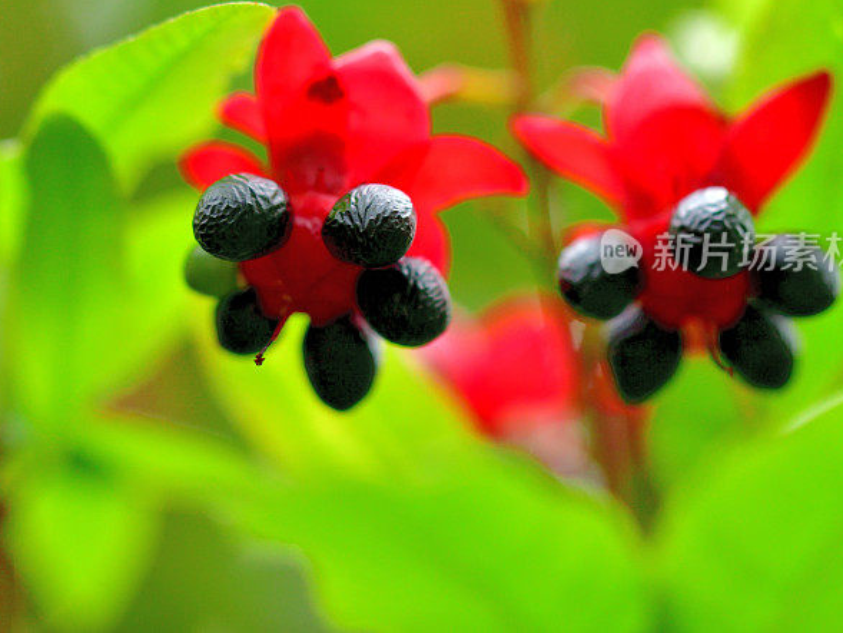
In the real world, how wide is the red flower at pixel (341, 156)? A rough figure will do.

2 cm

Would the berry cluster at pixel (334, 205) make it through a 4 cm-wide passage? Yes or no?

yes

